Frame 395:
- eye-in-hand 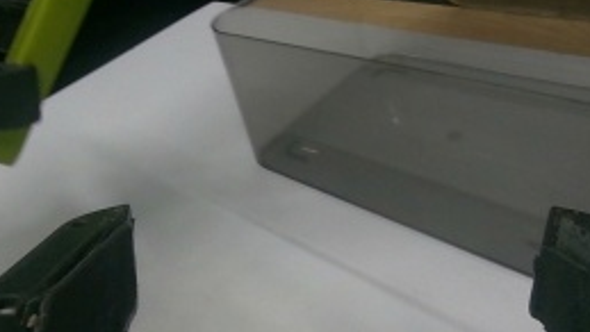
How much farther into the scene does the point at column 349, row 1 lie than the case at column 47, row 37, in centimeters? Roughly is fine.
20 cm
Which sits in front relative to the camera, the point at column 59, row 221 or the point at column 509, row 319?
the point at column 509, row 319
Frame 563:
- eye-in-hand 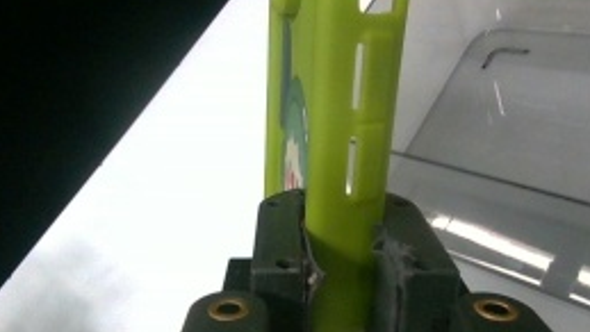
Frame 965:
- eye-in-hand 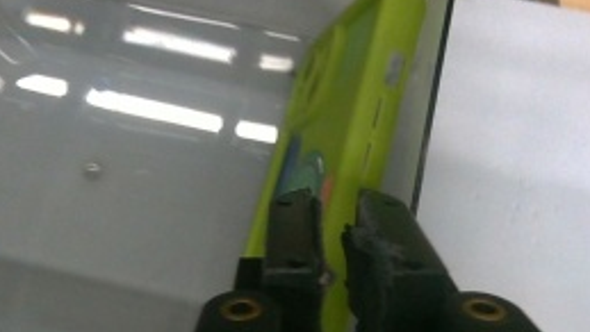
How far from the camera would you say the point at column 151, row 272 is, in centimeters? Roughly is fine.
20 cm
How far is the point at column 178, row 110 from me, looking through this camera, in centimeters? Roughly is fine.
22 cm
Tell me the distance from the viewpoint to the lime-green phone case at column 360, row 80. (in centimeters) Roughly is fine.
14 cm
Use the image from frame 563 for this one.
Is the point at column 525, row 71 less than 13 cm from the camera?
no
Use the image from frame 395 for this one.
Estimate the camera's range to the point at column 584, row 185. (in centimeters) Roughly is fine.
18 cm
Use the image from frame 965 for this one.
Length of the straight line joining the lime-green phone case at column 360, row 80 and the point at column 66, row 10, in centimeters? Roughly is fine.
16 cm
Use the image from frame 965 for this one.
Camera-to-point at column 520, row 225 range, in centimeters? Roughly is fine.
21 cm
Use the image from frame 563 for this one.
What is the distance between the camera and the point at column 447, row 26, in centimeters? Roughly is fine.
33 cm
